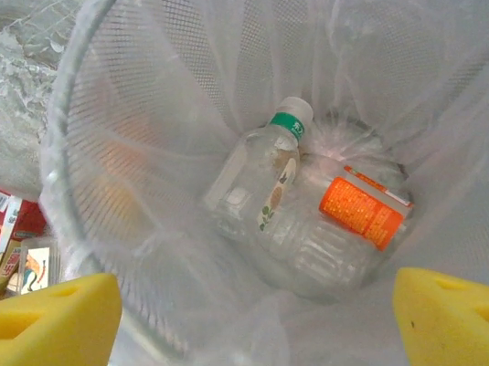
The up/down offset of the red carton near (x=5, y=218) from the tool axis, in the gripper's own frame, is 16.3cm down.
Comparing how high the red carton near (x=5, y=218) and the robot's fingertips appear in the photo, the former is higher.
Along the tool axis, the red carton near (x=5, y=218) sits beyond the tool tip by 25.8cm.
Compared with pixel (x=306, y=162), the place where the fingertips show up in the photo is lower.
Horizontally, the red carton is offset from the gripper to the left.
